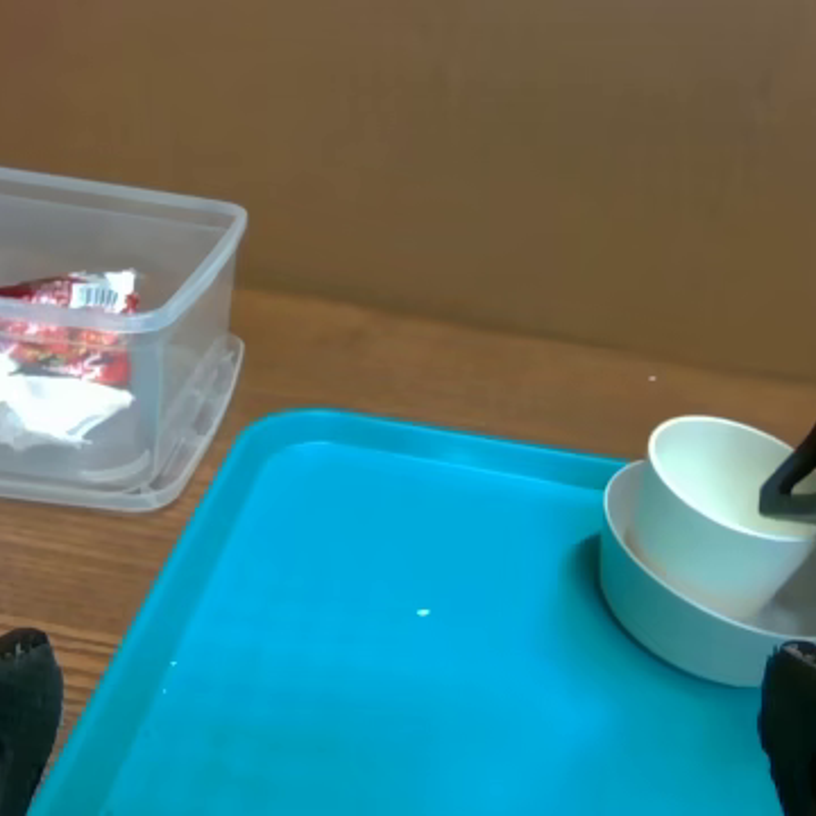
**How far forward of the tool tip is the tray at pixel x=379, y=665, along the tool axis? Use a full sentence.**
Along the gripper's pointing direction, the tray at pixel x=379, y=665 lies ahead of the fingertips by 6.0in.

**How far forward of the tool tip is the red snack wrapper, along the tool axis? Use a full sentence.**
Along the gripper's pointing direction, the red snack wrapper lies ahead of the fingertips by 9.0in.

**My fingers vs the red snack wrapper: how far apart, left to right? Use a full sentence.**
Compared with the fingertips, the red snack wrapper sits off to the side by 6.2in left.

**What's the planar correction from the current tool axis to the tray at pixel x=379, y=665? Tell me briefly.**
It's 0.5in left and 6.0in down in the gripper's frame.

